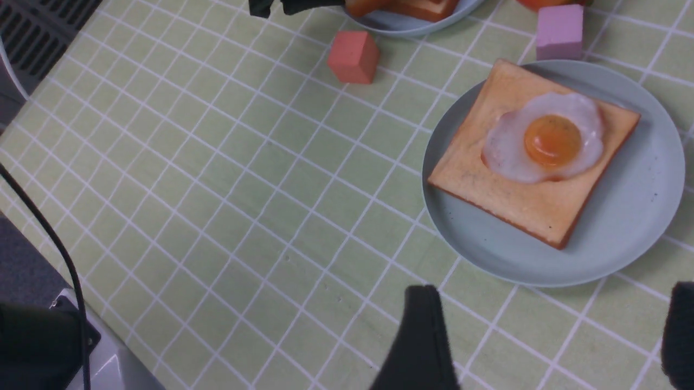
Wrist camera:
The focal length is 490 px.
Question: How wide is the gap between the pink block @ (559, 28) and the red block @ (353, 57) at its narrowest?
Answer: 148mm

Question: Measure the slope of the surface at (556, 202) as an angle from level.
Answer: 9 deg

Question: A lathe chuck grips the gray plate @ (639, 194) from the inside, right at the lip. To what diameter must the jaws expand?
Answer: 178mm

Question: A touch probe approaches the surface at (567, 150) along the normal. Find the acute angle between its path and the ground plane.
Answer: 59 deg

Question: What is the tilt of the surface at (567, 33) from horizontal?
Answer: 3 deg

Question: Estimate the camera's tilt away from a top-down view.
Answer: 32 deg

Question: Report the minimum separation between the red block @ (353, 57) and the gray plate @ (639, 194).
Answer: 92mm

